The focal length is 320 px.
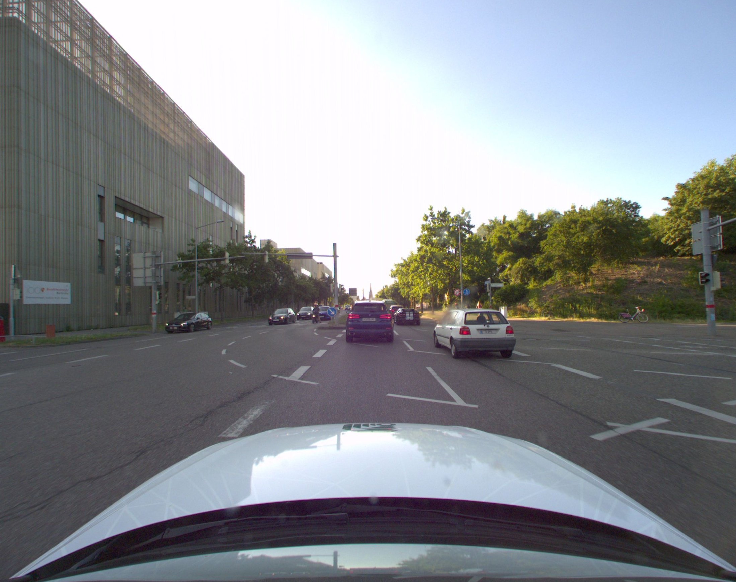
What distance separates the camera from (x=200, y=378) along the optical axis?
23.2 feet

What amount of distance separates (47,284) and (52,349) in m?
12.8

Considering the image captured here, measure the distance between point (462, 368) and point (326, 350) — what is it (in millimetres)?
4902

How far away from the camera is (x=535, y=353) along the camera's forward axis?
9863 mm

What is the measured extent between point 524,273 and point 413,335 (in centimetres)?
3134

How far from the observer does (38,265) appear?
76.1 ft

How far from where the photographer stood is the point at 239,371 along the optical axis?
7.68 meters

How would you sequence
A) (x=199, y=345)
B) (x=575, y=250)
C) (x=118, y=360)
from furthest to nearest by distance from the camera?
(x=575, y=250)
(x=199, y=345)
(x=118, y=360)

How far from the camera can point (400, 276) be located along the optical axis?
181 ft

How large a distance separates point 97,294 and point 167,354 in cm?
2348

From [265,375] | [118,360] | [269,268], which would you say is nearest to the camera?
[265,375]

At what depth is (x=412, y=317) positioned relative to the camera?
966 inches

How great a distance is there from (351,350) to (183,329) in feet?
59.7

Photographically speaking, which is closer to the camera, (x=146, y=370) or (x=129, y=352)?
(x=146, y=370)

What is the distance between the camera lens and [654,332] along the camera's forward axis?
57.2 ft

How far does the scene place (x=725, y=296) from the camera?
26.6 metres

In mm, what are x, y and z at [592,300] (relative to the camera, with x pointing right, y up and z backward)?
(19481, -811, -28393)

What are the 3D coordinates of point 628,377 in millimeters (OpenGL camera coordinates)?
(5234, -1709, -6532)

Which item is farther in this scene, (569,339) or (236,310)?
(236,310)

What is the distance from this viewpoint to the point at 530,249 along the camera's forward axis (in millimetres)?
48012

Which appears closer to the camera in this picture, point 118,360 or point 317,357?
point 317,357

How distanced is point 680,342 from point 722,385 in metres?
8.82

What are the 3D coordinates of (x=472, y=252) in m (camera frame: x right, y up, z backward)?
(10.35, 3.68, -32.32)
